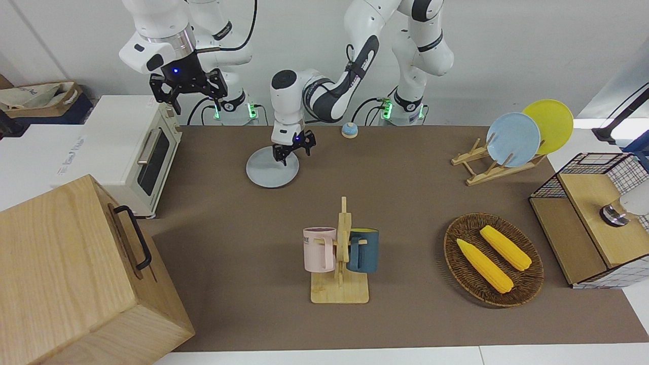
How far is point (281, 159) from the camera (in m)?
1.054
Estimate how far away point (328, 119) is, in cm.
86.1
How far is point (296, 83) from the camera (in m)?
0.817
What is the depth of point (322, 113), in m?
0.843
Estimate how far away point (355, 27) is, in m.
0.813
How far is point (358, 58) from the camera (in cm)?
81.2
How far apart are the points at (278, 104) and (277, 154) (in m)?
0.212
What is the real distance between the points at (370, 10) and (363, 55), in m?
0.114
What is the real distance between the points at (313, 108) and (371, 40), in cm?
23.0
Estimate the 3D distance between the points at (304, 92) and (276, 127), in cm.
13.6
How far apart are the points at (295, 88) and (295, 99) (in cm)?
2.8
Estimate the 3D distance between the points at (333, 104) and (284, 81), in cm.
14.2
